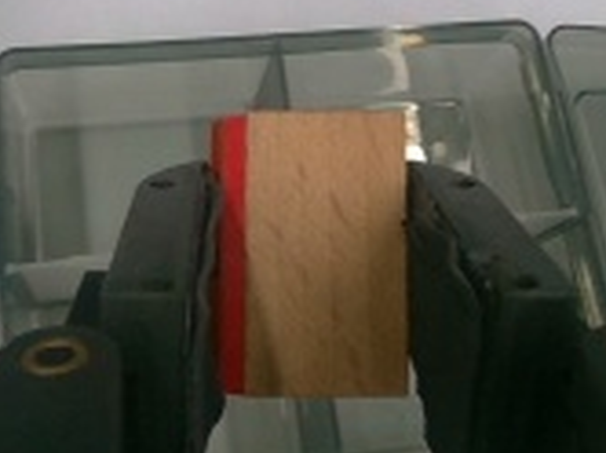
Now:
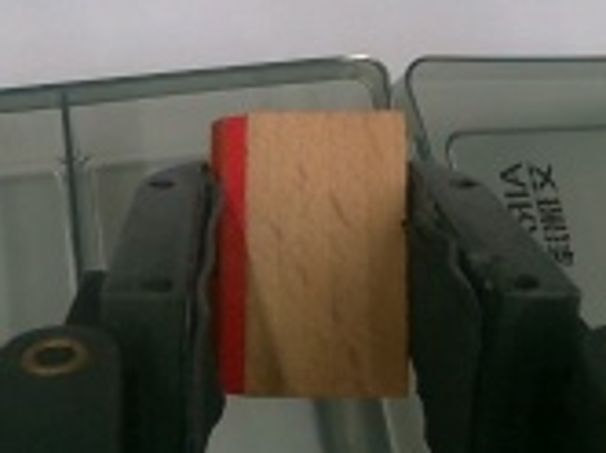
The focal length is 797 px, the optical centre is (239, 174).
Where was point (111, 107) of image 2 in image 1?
[315, 55]
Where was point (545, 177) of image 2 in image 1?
out of view
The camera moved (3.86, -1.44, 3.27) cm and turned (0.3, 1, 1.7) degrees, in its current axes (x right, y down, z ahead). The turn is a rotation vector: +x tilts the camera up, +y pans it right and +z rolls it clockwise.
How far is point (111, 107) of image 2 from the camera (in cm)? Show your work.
In image 1: (315, 55)
Lens distortion: small
Without the rotation = (315, 55) rotated by (-0.3, -1, -1.7) degrees = (297, 57)
Disparity in x = 297 - 111 = 186 px
Pixels from centre = 297 - 239 = 58 px
Depth = (focal length · move right - pixels from centre · move ahead) / disparity = (797 · 3.86 - 58 · 3.27) / 186 = (3076.42 - 189.66) / 186 = 2886.76 / 186 = 15.5 cm
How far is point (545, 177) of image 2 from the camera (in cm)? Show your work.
In image 1: out of view, so can't triangulate
Depth by eye ≈ 18.7 cm
